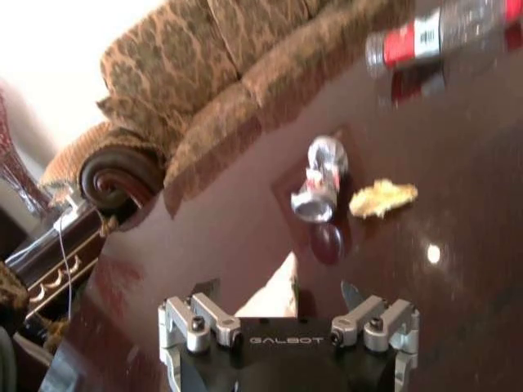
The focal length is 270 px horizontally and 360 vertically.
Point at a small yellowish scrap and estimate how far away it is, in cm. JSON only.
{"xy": [382, 199], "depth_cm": 30.4}
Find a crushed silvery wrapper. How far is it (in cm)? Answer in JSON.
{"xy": [320, 178], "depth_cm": 34.3}
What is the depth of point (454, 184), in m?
0.270
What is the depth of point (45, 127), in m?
1.885
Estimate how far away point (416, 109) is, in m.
0.388
